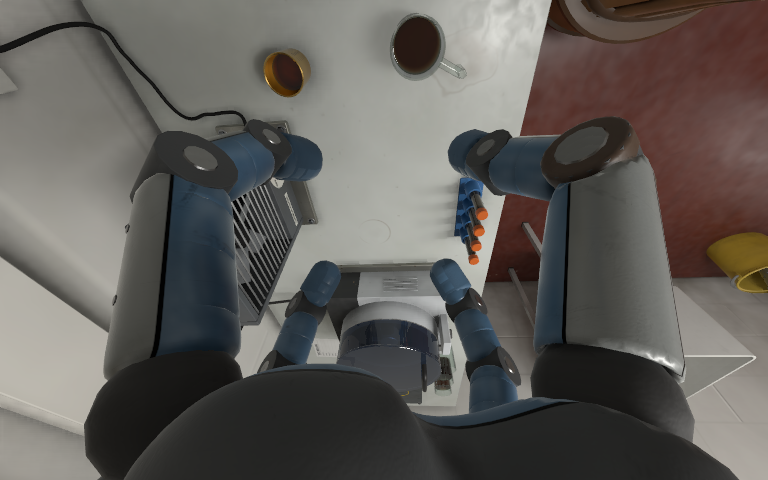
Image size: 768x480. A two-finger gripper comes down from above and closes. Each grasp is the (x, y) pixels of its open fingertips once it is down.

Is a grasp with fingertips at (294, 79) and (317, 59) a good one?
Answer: Yes

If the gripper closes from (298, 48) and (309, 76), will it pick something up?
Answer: No

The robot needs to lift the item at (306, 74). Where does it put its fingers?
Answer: [[293, 68], [314, 56]]

